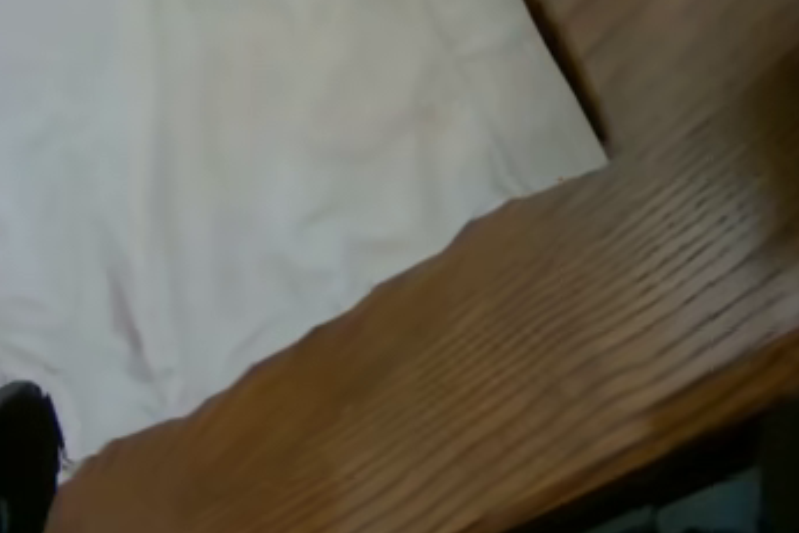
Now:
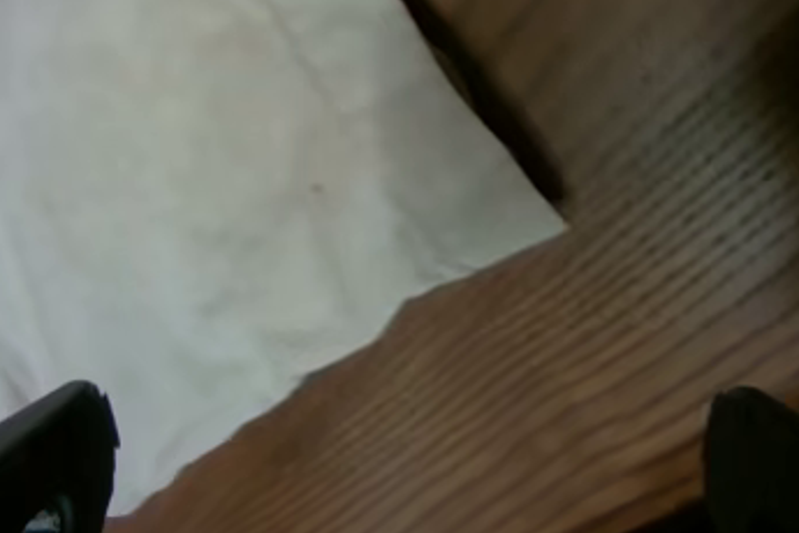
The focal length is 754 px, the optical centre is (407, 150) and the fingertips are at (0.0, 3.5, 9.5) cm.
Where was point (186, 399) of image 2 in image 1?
[270, 299]
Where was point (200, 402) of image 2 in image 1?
[282, 301]
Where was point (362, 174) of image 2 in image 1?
[466, 104]
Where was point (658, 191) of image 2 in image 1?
[679, 182]
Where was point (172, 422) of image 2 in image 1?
[253, 320]
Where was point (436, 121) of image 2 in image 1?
[529, 66]
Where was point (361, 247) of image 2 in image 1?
[453, 163]
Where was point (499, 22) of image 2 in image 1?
[572, 3]
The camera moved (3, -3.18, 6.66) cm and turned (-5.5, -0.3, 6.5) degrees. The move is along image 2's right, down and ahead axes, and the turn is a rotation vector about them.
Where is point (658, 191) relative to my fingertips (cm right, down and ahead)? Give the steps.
Same point in image 1: (679, 182)
Lens distortion: small
With the camera's turn undone = (679, 182) rotated by (5.5, 0.3, -6.5) degrees = (682, 78)
Shift in y = 78 - 191 = -113 px
Pixels from centre = 78 - 150 = -72 px
Depth = (focal length * move down - pixels from centre * move ahead) / shift = (754 * (-3.18) - (-72) * 6.66) / (-113) = (-2397.72 - (-479.52)) / (-113) = -1918.2 / (-113) = 17.0 cm
Right of the camera = (x - centre x) * depth / focal length = (658 - 407) * 17.0 / 754 = 5.7 cm
Down from the camera = (y - centre y) * depth / focal length = (191 - 150) * 17.0 / 754 = 0.9 cm
Offset = (right, down, depth) - fingertips = (5.7, 0.9, 17.0) - (0.0, 3.5, 9.5) = (5.7, -2.6, 7.5) cm
Between the fingers? no
